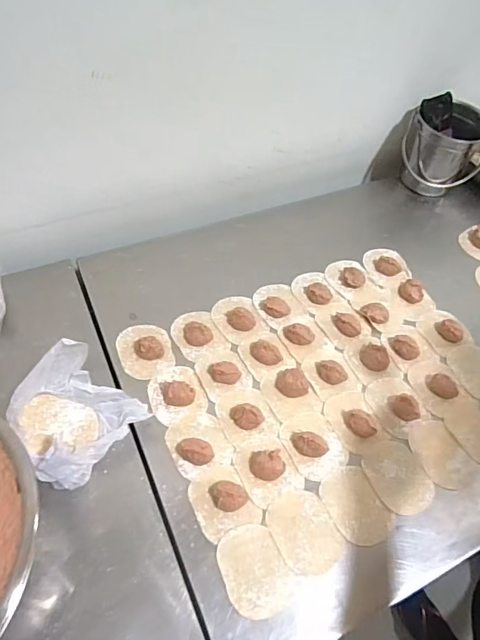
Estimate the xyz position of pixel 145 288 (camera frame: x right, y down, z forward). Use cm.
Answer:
(-14.7, -4.9, 69.0)

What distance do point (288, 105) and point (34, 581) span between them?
771mm

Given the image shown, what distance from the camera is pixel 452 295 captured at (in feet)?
2.54

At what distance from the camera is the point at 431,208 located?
90.9 centimetres

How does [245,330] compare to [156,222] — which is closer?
[245,330]

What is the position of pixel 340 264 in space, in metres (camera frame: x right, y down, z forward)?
(0.168, -0.093, 0.748)

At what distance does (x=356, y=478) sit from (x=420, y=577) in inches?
4.79

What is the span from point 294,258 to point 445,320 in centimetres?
26.2

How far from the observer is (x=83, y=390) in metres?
0.54

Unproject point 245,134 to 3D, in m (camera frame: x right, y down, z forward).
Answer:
(0.009, -0.321, 0.768)

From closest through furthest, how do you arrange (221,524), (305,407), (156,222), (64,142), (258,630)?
(258,630) → (221,524) → (305,407) → (64,142) → (156,222)

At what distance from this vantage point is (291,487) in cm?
54.6

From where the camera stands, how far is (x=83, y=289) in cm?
68.6

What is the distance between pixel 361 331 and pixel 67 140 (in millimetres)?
531

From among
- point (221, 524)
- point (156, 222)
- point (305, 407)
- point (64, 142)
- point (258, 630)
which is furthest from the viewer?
point (156, 222)

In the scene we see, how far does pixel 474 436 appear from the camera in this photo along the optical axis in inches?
23.95

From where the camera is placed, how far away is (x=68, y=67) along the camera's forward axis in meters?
0.62

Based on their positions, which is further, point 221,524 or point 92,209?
point 92,209

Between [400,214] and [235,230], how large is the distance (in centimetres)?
34.2

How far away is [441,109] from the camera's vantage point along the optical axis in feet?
2.74

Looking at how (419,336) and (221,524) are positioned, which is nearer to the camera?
(221,524)

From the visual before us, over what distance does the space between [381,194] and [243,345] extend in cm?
46.8

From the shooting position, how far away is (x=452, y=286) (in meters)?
0.78
